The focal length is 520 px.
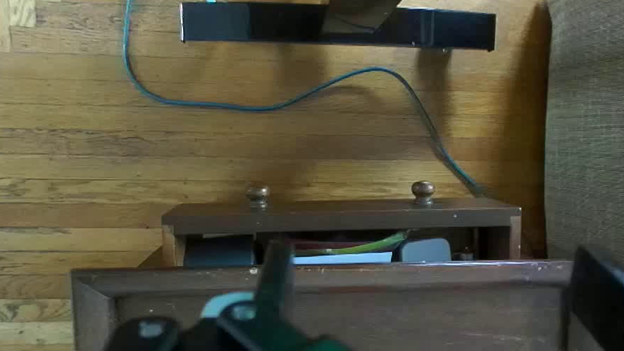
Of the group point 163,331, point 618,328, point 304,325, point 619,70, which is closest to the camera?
point 163,331

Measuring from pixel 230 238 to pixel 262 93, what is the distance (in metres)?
0.631

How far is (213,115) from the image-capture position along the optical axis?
45.10 inches

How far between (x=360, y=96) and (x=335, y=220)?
0.669 m

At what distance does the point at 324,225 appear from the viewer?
1.743ft

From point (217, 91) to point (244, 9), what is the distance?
0.212 m

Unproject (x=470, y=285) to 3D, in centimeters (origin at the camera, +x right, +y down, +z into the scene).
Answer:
(15.5, 10.8, 49.6)

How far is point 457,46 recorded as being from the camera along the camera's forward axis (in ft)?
3.368

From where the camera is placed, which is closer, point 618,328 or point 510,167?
point 618,328

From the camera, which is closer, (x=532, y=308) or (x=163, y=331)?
(x=163, y=331)

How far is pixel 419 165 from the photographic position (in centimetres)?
117.4

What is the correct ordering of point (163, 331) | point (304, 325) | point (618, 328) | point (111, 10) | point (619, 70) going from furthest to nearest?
point (111, 10)
point (619, 70)
point (304, 325)
point (618, 328)
point (163, 331)

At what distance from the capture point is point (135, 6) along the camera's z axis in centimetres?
112.4

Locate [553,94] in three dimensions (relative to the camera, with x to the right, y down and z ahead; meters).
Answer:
(0.511, -0.171, 1.085)

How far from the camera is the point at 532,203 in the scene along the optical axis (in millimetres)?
1192

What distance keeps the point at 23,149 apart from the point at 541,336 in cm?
107.6

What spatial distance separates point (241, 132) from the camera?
3.775ft

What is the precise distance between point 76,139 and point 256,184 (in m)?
0.394

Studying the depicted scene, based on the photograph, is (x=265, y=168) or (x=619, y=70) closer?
(x=619, y=70)

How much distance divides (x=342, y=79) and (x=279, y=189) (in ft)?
0.924

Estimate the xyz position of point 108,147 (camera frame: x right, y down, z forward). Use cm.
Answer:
(-43.8, -5.9, 114.2)

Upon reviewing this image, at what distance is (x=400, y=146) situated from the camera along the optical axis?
1.169m

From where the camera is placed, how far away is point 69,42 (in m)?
1.124
